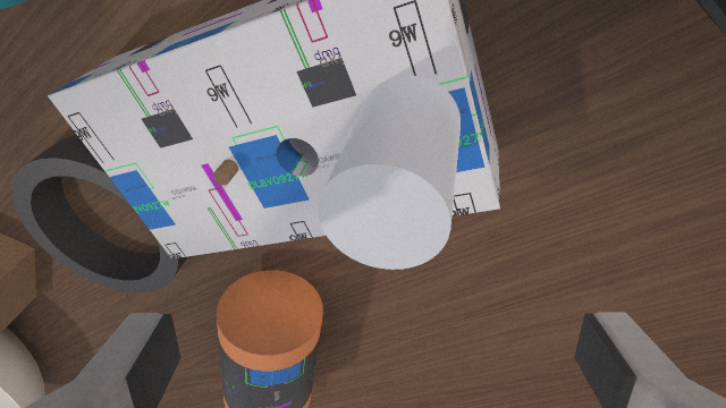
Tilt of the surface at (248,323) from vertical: 0 degrees
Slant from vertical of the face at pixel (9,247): 0 degrees
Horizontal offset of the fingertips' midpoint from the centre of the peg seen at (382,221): 0.015m
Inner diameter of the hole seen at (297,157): 0.017m
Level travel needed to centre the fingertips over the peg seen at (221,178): 0.075m
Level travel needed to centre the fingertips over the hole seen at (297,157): 0.045m
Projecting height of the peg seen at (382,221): 0.053m
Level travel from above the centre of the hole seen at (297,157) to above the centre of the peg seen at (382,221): 0.046m
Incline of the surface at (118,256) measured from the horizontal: 90 degrees
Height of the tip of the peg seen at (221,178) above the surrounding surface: 0.008m
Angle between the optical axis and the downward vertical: 39 degrees
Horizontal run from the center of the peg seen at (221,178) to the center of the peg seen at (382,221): 0.076m
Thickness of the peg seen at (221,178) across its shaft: 0.007m
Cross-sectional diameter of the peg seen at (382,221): 0.034m
